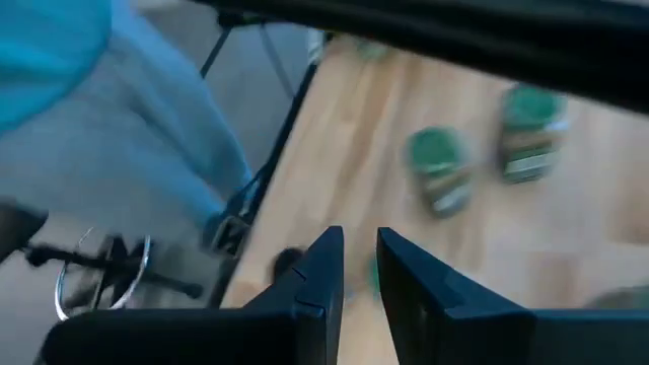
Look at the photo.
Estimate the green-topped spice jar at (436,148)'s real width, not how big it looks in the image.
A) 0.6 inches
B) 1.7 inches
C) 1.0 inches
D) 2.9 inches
B)
